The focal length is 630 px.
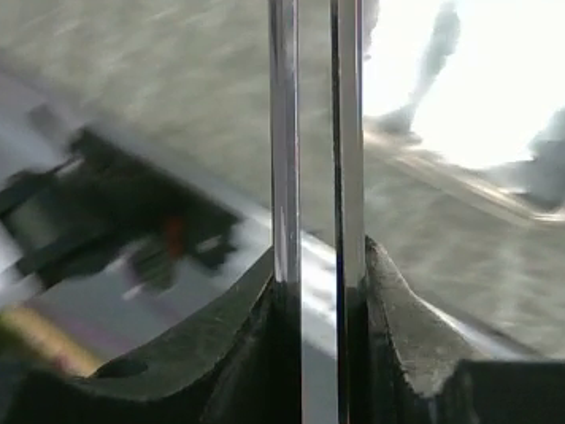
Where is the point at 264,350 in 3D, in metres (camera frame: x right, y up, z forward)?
(-0.003, -0.024, 0.109)

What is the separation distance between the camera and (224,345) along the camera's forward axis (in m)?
0.088

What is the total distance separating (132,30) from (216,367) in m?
0.512

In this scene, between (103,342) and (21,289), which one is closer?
(21,289)

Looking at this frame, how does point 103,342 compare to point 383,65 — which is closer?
point 383,65

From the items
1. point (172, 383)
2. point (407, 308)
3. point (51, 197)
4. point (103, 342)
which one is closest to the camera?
point (172, 383)

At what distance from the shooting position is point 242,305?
10.4 cm

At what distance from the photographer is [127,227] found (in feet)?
1.775

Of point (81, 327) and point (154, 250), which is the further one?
point (81, 327)

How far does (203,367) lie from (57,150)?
62.1 centimetres

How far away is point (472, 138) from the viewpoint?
39.5 centimetres

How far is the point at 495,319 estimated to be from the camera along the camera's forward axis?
43.0 centimetres

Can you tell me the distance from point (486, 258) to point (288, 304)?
0.327 meters

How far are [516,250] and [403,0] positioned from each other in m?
0.180

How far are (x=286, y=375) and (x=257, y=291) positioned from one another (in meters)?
0.015

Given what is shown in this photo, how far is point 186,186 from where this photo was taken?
1.849 ft

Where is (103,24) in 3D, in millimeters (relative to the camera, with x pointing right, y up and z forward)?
(-158, 167, 565)

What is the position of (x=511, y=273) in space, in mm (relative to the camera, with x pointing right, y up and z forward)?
(155, -42, 411)

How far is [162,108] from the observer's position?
21.87 inches

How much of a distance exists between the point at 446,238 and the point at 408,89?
108mm

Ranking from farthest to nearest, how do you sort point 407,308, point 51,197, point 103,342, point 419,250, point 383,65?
point 103,342, point 51,197, point 419,250, point 383,65, point 407,308

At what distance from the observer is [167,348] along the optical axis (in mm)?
88

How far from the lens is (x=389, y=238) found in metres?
0.460
